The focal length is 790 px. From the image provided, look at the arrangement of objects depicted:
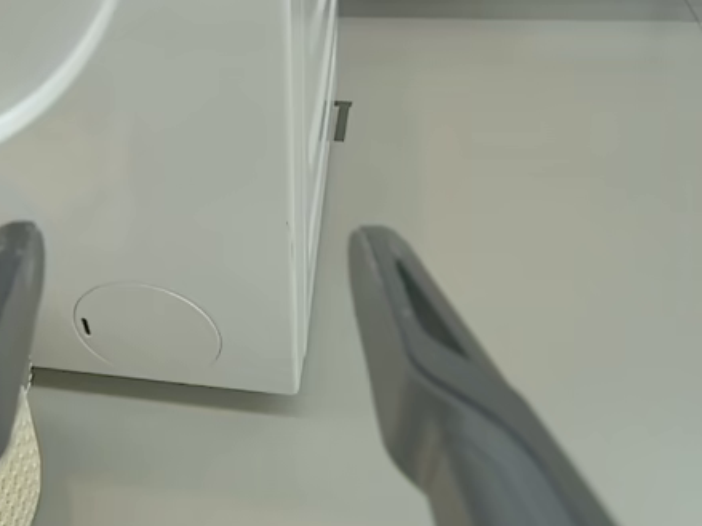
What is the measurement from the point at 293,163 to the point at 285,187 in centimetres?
1.4

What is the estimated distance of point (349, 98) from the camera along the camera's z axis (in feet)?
2.845

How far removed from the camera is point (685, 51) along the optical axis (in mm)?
962

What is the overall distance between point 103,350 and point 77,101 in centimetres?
20.8

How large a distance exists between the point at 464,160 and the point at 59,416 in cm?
44.9

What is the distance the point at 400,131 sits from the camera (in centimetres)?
82.6

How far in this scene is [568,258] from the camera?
70.6cm

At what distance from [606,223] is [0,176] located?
1.700 feet

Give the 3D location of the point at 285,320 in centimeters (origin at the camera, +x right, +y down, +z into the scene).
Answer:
(-4.1, 3.5, 49.3)

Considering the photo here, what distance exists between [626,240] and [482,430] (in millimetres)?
681

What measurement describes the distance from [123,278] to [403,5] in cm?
69.0

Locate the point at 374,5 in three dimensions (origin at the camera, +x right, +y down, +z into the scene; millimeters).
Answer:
(31, -334, 1034)

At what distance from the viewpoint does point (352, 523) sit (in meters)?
0.521

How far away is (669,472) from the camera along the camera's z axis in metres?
0.567

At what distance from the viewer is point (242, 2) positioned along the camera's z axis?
13.38 inches

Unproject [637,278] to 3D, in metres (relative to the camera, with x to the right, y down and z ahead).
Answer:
(0.216, 0.009, 0.690)

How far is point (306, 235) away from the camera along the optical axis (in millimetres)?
523

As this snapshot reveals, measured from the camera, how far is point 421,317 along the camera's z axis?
0.095 m
